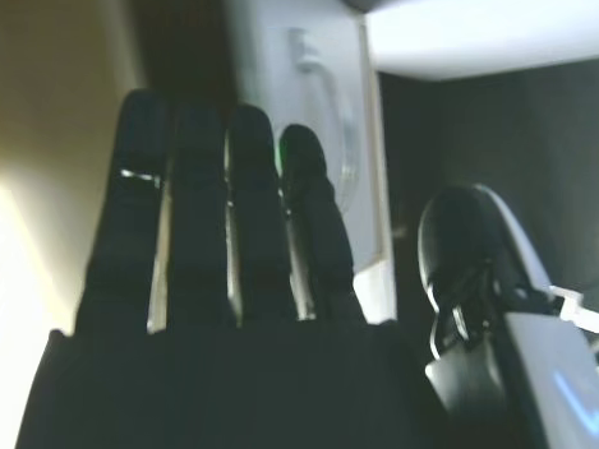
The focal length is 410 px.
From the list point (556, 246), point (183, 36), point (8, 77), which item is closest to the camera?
point (183, 36)

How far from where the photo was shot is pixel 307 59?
0.271 m

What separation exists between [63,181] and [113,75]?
9.6cm

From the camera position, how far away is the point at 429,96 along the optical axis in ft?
2.918

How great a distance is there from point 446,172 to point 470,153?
0.066m

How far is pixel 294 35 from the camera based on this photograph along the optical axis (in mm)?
259

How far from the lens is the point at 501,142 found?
0.826 meters

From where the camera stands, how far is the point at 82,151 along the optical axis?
26.9 cm

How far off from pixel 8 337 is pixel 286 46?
0.336m

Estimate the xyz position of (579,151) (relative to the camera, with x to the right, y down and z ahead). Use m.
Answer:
(0.537, -0.145, 0.744)

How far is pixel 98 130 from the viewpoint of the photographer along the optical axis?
25.3 centimetres

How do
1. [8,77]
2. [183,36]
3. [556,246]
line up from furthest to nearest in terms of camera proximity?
[556,246], [8,77], [183,36]

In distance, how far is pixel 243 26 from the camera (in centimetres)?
20.1

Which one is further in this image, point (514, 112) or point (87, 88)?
point (514, 112)

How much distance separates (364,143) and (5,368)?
1.327ft

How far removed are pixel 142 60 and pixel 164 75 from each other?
0.050 ft

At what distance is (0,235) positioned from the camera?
14.29 inches

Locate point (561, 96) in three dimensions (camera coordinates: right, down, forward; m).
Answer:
(0.498, -0.248, 0.749)

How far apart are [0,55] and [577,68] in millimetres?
856

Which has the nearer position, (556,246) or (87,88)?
(87,88)

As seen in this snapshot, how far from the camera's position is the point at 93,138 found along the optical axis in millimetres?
258

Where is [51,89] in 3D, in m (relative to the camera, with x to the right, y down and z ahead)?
(-0.153, -0.083, 0.271)

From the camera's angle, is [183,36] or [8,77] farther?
[8,77]
